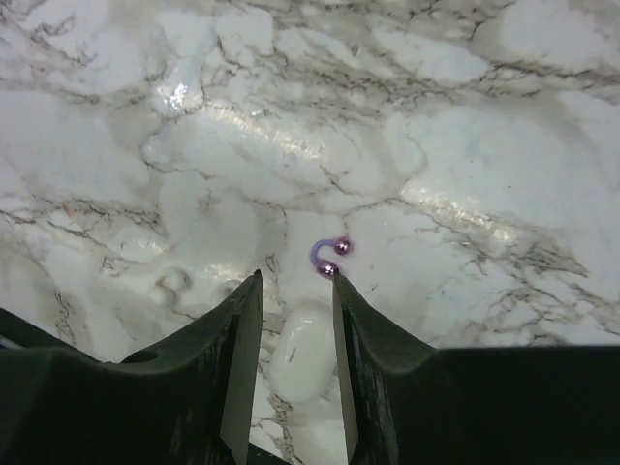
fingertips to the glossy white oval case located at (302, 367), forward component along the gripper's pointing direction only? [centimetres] 0.8
